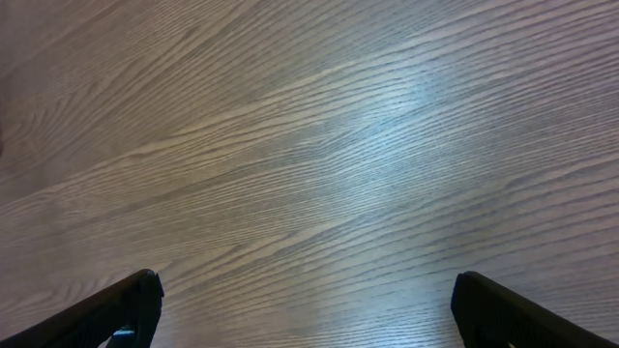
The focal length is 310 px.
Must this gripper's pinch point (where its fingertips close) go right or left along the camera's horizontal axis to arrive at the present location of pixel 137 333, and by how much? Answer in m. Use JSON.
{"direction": "left", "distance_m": 0.045}

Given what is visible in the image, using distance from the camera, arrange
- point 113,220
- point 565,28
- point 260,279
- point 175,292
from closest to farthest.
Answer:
point 565,28
point 260,279
point 175,292
point 113,220

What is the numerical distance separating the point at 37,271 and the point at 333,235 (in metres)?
0.515

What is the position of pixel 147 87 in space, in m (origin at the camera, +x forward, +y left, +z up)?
(0.430, 0.219, 0.117)

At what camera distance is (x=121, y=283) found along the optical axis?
79mm

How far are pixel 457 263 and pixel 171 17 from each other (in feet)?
1.490

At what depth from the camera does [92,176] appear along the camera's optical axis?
46.9cm

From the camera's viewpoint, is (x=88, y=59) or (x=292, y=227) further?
(x=88, y=59)

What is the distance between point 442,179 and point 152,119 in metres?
0.374

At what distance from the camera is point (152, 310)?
0.091m

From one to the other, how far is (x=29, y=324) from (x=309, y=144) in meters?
0.578

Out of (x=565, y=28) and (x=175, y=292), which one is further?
(x=175, y=292)

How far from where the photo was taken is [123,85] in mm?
444

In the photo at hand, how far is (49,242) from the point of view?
0.505 metres

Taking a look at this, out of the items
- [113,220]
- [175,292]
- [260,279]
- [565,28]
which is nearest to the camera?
[565,28]

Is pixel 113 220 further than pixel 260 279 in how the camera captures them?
Yes

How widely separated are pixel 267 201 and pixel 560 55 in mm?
320

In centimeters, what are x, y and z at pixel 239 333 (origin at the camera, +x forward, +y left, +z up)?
(39.2, 8.5, -20.3)

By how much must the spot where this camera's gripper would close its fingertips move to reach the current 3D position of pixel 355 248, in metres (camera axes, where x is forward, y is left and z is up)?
(0.245, -0.053, -0.048)

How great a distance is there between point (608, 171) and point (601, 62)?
0.093 metres

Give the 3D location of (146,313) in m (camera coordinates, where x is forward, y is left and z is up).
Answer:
(0.087, 0.045, -0.039)

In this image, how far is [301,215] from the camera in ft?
1.180

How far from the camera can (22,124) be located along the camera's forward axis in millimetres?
519

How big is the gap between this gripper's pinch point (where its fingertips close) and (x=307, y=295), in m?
0.286

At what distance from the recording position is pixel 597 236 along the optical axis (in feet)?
0.883

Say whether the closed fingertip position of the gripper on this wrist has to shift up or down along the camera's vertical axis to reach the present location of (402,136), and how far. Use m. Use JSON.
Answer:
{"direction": "up", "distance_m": 0.071}

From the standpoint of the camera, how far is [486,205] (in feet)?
0.974
